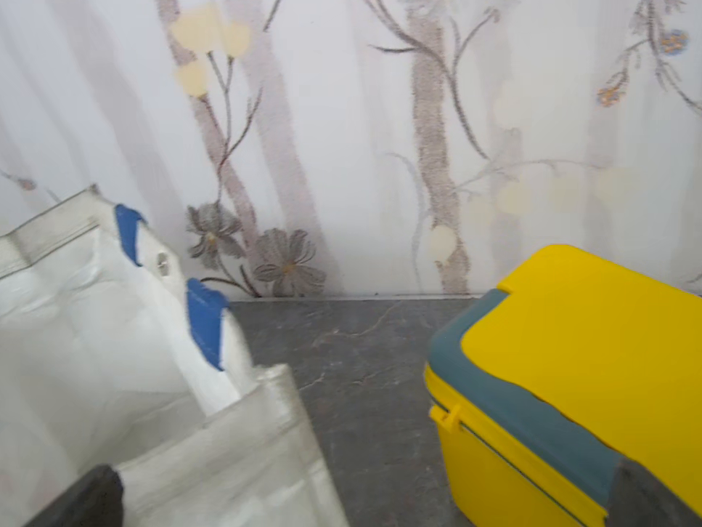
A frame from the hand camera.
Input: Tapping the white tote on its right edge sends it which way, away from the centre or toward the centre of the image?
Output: away from the centre
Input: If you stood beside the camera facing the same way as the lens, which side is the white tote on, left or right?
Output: left
